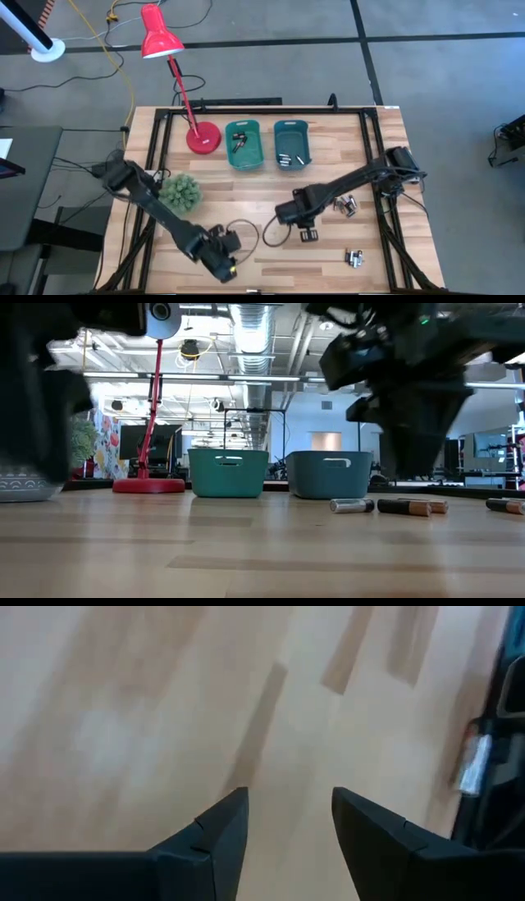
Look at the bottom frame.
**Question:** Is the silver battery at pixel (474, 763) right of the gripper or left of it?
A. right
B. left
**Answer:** A.

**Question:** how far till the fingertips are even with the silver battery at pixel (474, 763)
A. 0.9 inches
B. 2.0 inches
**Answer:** B.

